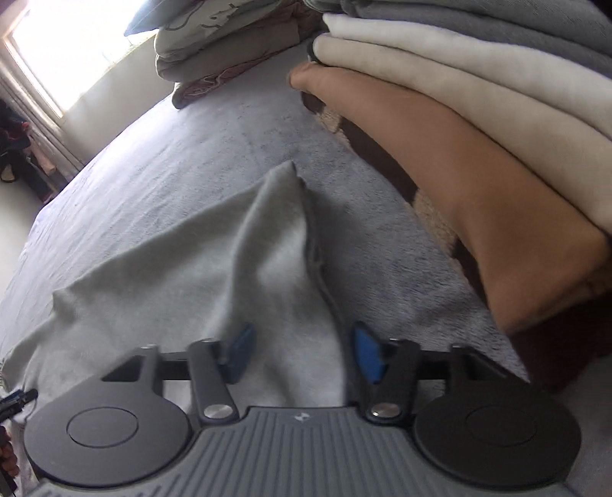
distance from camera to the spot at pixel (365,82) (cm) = 16.7
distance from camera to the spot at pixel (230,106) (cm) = 51.0
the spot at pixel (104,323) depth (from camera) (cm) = 26.0
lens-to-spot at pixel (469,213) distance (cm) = 9.6
